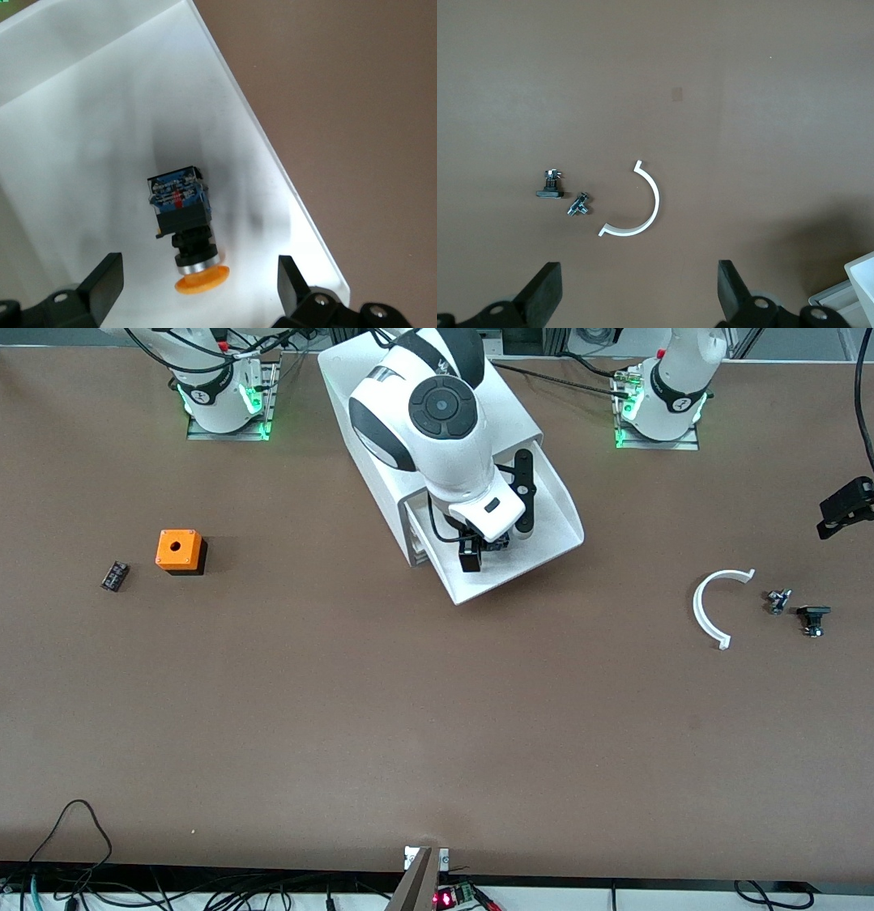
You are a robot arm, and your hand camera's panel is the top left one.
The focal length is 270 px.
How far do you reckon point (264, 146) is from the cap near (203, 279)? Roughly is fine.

0.10 metres

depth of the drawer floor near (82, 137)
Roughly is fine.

0.21 metres

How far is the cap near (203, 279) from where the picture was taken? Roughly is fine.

0.17 metres

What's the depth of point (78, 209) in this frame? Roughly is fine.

0.21 metres

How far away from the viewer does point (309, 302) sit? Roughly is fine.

0.10 metres

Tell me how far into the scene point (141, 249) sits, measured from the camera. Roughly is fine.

0.21 metres

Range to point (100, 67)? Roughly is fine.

0.21 metres

